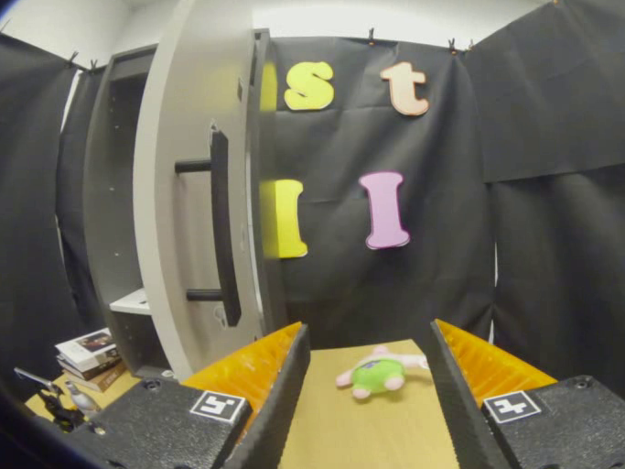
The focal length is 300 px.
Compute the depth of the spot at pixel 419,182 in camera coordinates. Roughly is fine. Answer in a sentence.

The camera is separated from the spot at pixel 419,182 by 39 in.

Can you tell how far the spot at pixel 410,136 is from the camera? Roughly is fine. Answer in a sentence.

The spot at pixel 410,136 is at a depth of 39 in.

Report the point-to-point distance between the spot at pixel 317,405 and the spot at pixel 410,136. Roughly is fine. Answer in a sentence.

The straight-line distance between the spot at pixel 317,405 and the spot at pixel 410,136 is 42 in.

